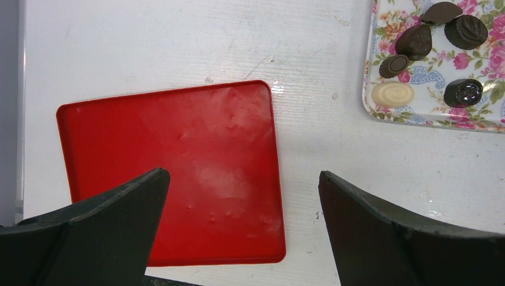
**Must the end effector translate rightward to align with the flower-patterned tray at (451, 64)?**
yes

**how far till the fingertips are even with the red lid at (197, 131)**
around 115 mm

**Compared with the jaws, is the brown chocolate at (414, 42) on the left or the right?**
right

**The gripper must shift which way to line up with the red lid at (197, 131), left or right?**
left

